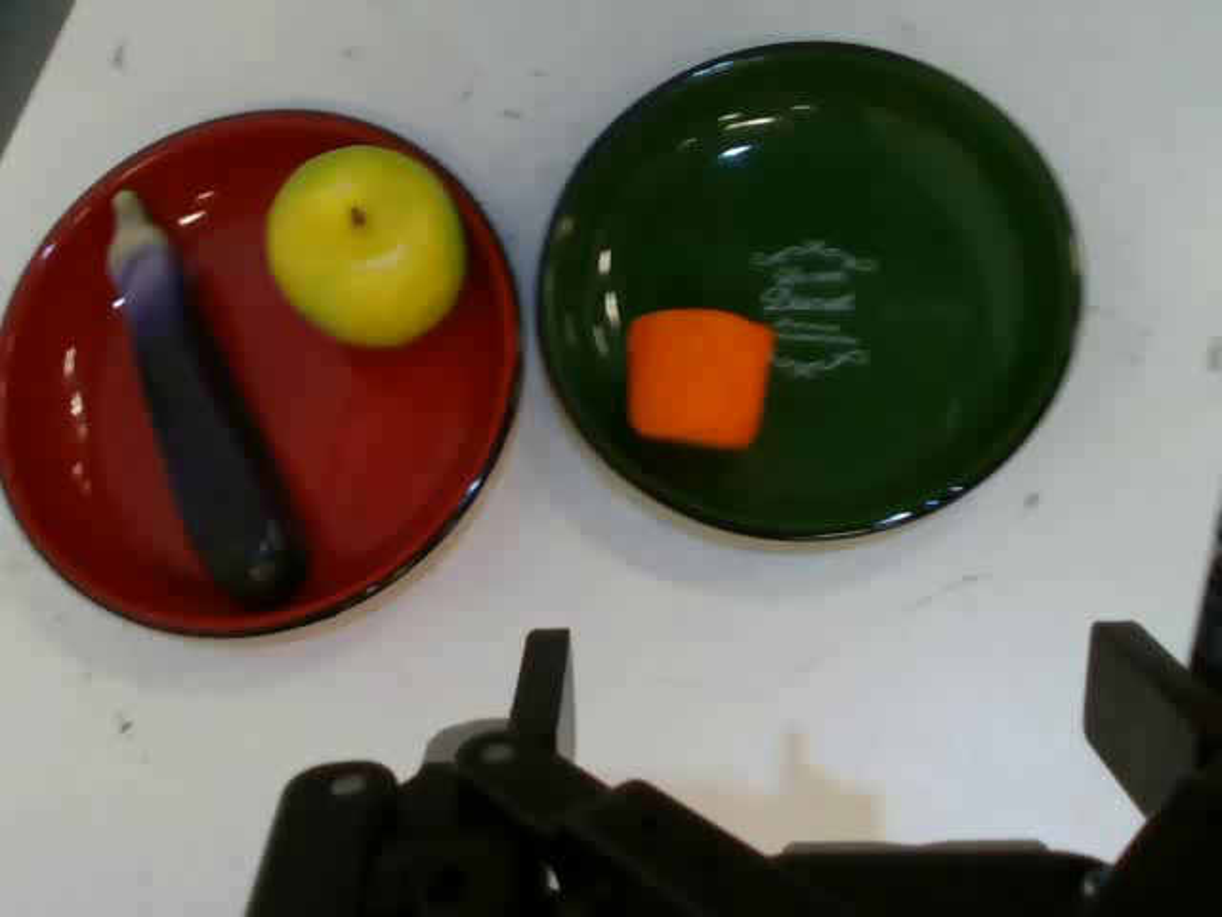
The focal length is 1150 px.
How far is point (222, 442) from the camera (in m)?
0.491
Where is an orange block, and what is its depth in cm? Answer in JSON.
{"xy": [697, 362], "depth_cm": 44.9}
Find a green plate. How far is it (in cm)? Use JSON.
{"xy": [829, 191], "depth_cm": 52.2}
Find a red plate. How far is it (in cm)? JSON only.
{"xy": [384, 438], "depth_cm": 52.0}
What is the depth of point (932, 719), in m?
0.454
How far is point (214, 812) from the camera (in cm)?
48.3
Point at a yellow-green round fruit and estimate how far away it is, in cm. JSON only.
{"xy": [367, 253], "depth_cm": 47.2}
